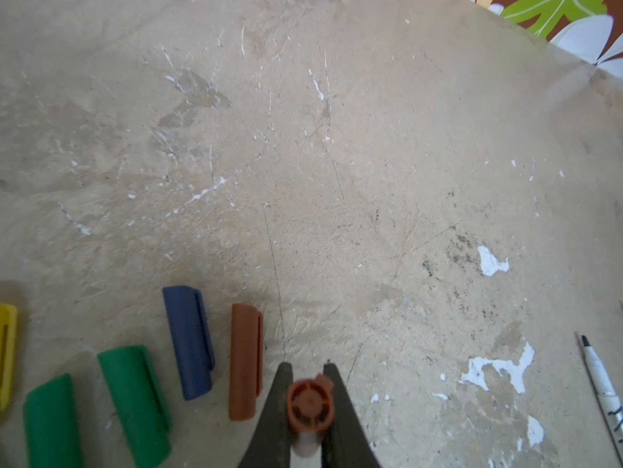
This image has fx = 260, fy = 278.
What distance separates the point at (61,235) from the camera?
Approximately 10.9 cm.
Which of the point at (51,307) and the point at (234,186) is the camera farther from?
The point at (234,186).
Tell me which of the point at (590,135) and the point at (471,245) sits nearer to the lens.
The point at (471,245).
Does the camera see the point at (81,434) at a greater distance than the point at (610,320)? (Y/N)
N.
